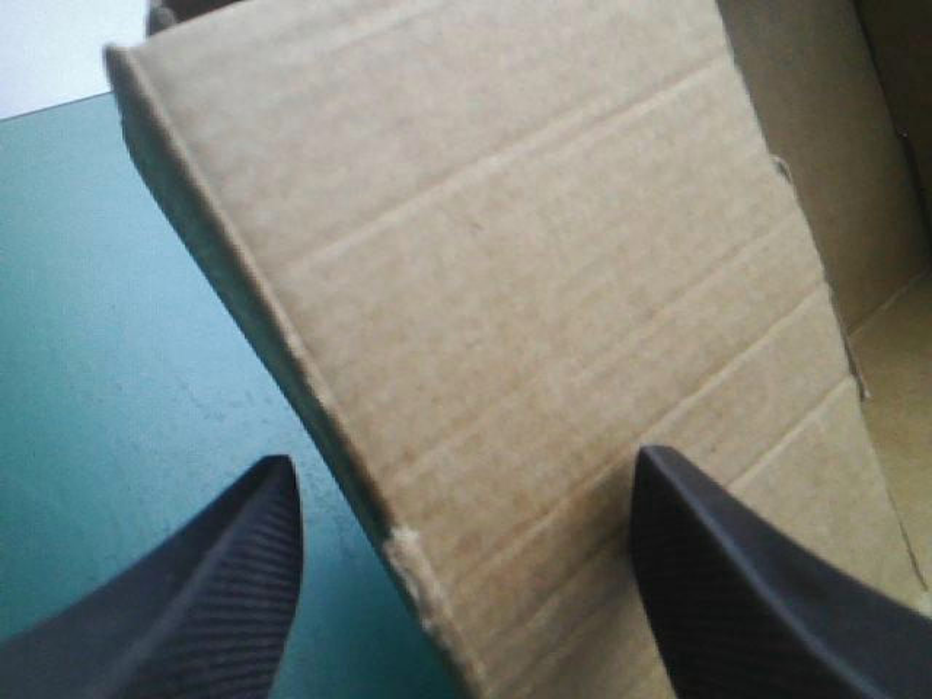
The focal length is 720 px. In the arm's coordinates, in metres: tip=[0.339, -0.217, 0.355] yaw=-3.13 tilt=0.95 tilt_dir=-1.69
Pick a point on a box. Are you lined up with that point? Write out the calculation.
Box: pixel (503, 233)
Where the gripper would land, going straight down: (469, 502)
Gap right in the picture ≈ 0.001 m
Gap up in the picture ≈ 0.036 m
Picture right, in the arm's axes = (cos(yaw), sin(yaw)) = (cos(-3.13), sin(-3.13)) = (-1.000, -0.012)
Picture up, in the arm's axes = (-sin(yaw), cos(yaw)) = (0.012, -1.000)
Move = gap right · picture right + gap up · picture up = 0.001 · (-1.000, -0.012) + 0.036 · (0.012, -1.000) = (-0.001, -0.036) m
Target = tip + move = (0.339, -0.217) + (-0.001, -0.036) = (0.338, -0.253) m
Distance to move = √((-0.001)² + (-0.036)²) = 0.036 m
Lined up (within 0.02 m)? 0.036 ≥ 0.02, so no
